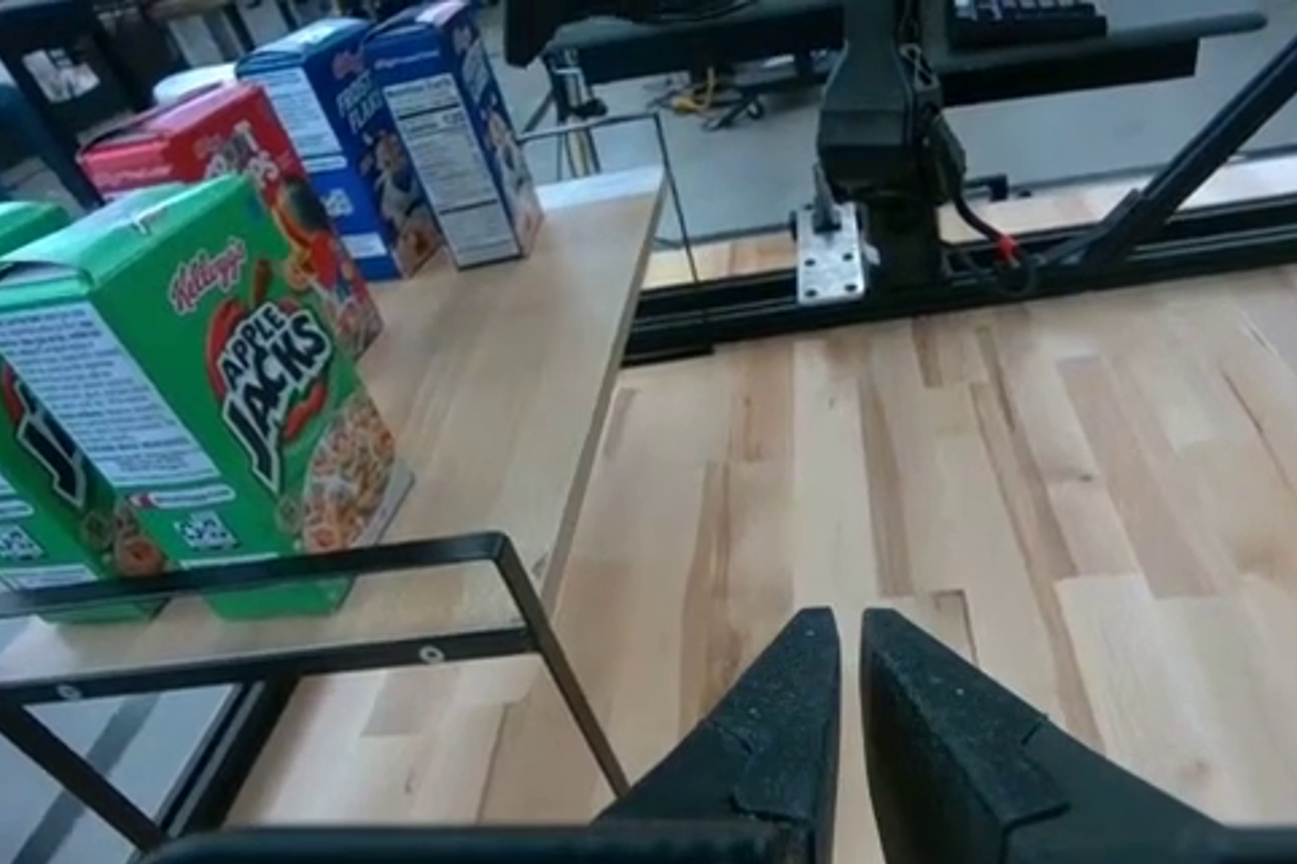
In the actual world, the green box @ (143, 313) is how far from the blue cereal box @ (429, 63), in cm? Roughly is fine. 26 centimeters
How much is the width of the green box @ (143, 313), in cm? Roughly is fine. 8 centimeters
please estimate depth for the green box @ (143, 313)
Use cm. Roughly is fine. 22 centimeters
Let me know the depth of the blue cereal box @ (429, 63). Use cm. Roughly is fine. 42 centimeters
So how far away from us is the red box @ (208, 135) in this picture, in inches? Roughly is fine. 14 inches
